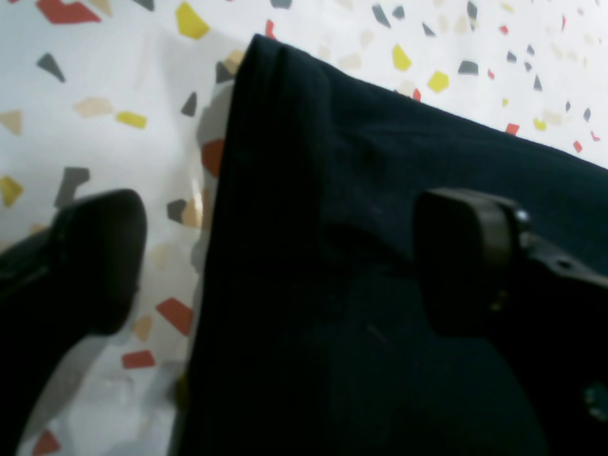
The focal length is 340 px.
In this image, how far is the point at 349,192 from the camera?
125 millimetres

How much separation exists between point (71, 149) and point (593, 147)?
303 millimetres

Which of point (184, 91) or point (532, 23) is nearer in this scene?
point (184, 91)

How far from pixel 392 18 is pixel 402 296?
0.135 meters

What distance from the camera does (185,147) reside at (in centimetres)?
12.4

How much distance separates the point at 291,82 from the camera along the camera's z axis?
0.395 ft

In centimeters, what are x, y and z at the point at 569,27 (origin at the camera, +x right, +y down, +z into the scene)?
(17.7, -13.4, 23.8)

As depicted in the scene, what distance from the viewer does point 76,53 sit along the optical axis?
0.357ft

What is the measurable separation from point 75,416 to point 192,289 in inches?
2.01

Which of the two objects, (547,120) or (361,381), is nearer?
(361,381)

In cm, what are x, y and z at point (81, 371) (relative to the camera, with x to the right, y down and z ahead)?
(-7.0, 4.5, 10.3)

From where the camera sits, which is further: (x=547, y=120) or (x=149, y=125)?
(x=547, y=120)

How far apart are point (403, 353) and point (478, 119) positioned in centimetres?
13.7

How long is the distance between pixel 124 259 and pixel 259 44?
8.8 centimetres

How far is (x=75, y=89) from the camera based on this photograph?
0.108 metres

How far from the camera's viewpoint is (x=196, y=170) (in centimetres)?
12.5

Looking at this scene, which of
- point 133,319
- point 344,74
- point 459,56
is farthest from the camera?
point 459,56

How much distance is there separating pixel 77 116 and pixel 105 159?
0.052 feet

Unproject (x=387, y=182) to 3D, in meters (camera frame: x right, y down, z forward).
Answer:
(0.031, -0.017, 0.133)

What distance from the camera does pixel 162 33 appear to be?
0.402 feet

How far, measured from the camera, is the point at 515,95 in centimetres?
20.9

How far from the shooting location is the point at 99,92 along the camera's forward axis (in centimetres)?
11.2

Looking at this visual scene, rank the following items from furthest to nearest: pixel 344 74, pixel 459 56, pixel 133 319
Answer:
pixel 459 56 > pixel 344 74 > pixel 133 319
